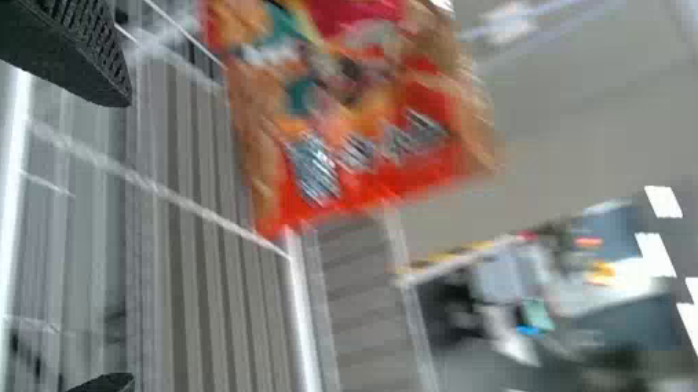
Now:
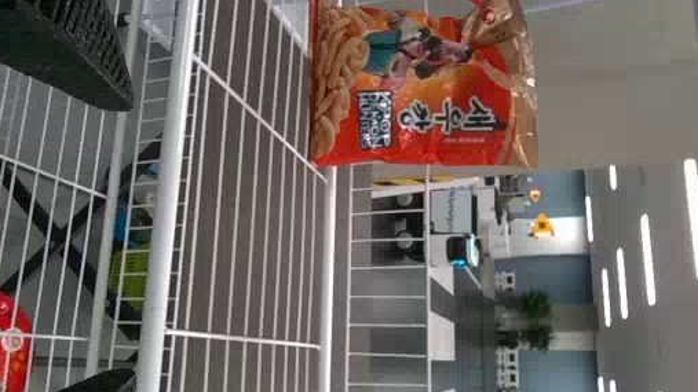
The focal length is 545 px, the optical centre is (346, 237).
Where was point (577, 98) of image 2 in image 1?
[586, 127]
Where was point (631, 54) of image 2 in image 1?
[626, 69]
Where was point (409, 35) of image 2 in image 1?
[330, 70]
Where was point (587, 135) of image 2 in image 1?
[610, 163]
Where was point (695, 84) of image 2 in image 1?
out of view
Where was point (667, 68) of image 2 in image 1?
[668, 72]
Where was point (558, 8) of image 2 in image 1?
[538, 48]
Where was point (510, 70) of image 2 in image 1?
[441, 71]
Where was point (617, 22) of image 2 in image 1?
[602, 44]
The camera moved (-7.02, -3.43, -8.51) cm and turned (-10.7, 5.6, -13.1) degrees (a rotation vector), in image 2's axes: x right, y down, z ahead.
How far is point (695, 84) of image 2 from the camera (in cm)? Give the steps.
Match in image 1: out of view, so can't triangulate
Estimated depth ~ 151.2 cm
